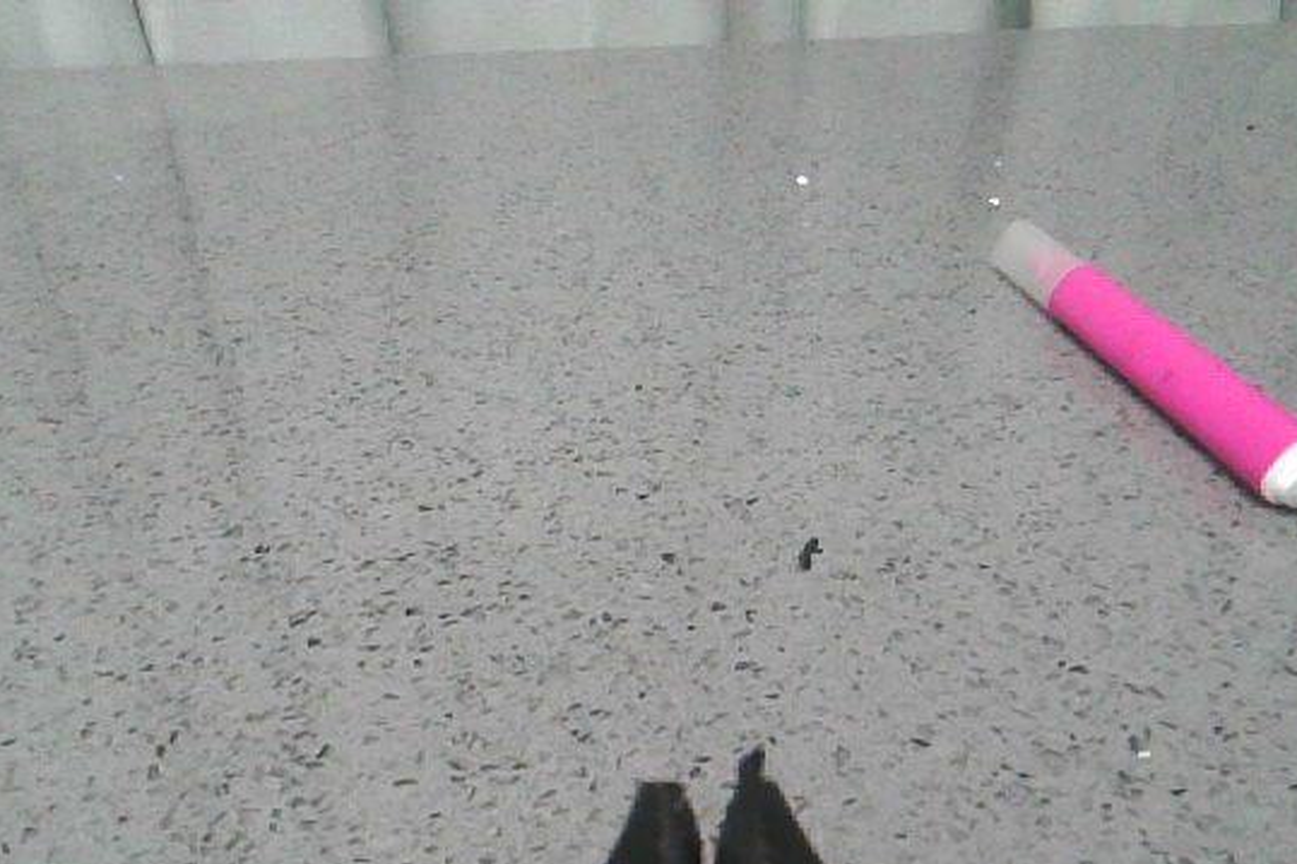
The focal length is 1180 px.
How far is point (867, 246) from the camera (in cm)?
36.2
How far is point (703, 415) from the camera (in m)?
0.278
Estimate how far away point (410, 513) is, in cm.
24.4
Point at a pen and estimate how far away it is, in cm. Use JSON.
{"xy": [1165, 369], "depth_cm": 27.1}
